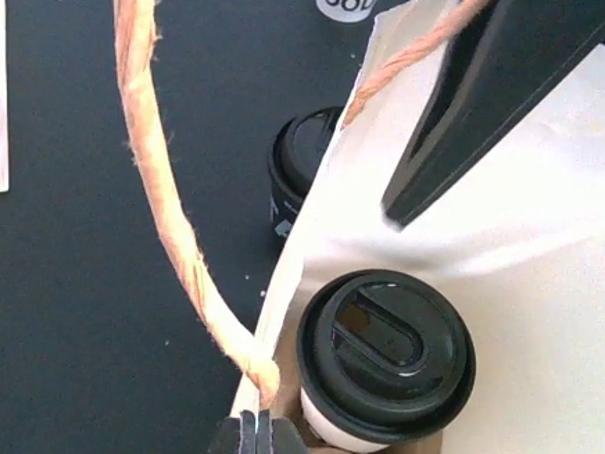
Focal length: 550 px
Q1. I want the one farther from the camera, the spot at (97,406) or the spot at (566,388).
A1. spot at (97,406)

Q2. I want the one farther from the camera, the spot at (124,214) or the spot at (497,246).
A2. spot at (124,214)

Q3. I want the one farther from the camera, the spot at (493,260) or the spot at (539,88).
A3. spot at (493,260)

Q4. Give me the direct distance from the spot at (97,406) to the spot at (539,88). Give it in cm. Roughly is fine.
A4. 33

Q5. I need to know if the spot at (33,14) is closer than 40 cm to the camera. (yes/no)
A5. No.

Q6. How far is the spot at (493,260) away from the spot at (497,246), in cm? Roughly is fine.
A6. 1

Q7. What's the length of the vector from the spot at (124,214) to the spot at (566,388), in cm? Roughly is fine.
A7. 32

